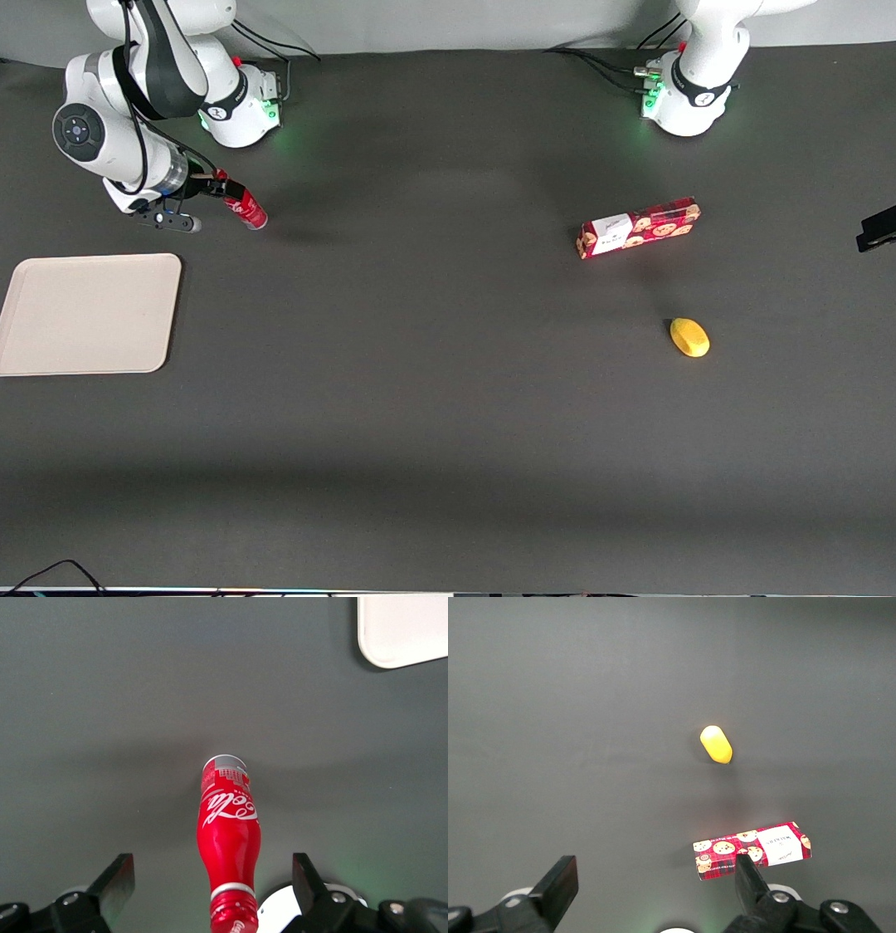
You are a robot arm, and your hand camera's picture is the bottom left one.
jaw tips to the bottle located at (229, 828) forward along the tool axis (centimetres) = 3.2
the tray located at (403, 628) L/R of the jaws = right
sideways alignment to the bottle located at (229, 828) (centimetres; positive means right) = +1.1
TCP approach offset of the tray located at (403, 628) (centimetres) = 11.6
